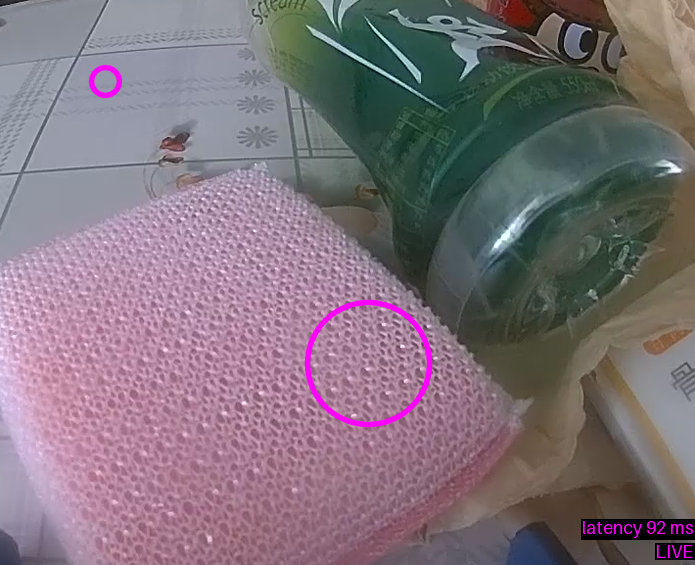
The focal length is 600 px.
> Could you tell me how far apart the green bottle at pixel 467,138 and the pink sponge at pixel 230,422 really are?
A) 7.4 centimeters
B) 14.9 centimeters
A
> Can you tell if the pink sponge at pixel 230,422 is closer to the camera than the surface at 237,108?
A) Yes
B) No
A
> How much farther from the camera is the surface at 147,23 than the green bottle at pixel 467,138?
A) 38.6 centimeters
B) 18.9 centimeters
B
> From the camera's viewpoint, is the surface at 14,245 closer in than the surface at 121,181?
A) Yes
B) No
A
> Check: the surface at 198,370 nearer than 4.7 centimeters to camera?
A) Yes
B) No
B
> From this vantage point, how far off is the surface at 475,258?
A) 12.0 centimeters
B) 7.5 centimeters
A
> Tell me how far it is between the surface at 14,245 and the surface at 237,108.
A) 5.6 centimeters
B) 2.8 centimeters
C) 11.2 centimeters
C
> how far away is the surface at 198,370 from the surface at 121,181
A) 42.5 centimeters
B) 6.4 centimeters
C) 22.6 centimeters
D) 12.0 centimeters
D
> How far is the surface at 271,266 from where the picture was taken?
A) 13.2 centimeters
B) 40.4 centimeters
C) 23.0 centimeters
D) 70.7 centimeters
A
